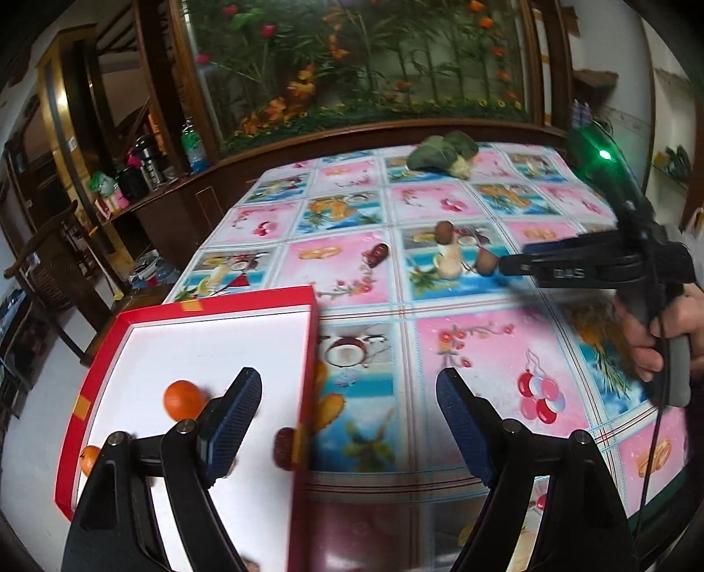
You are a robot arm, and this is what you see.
### Depth of the spot at (365, 69) from the viewer, in cm? No need to be exact.
97

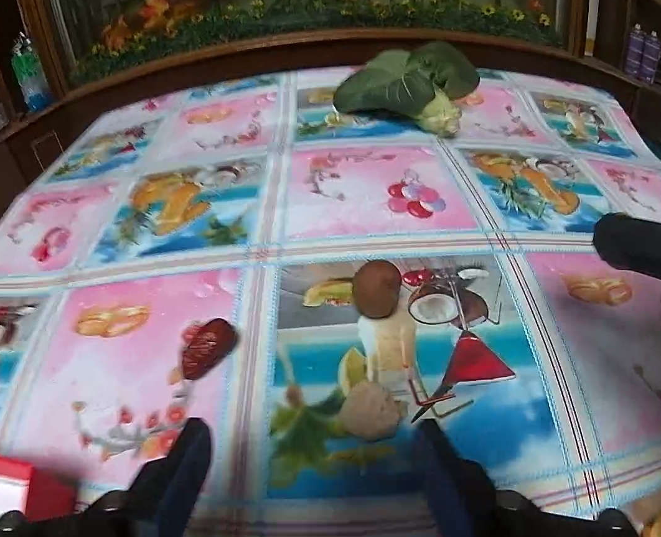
### Depth of the spot at (281, 240) from the viewer, in cm? No need to be exact.
23

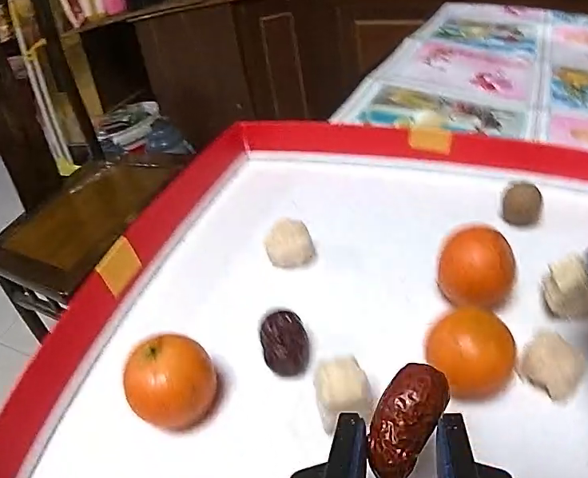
### Depth of the spot at (188, 314) from the viewer, in cm? No need to be exact.
22

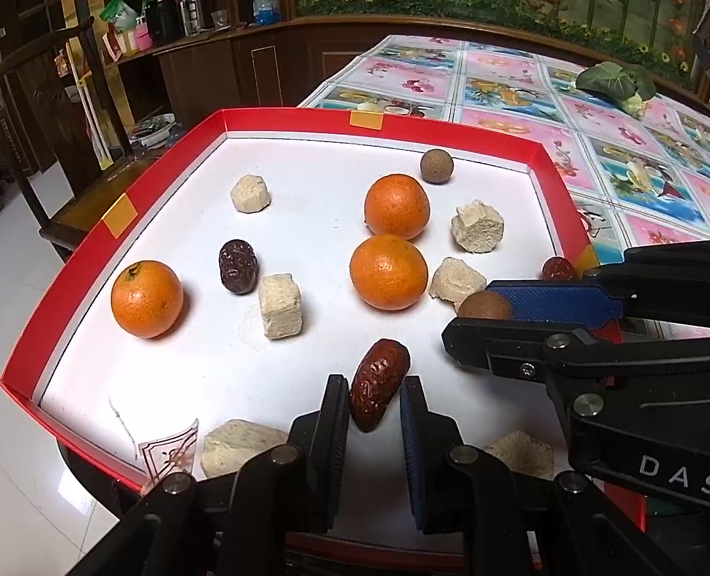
### Depth of the spot at (626, 300) from the viewer, in cm? No need to be exact.
10

